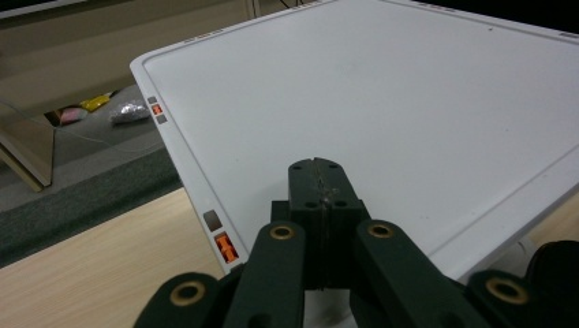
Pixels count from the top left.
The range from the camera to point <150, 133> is 158.0 cm.
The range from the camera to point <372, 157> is 11.0 cm.
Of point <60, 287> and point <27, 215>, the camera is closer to point <60, 287>.
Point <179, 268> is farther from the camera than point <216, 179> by 17.7 cm.
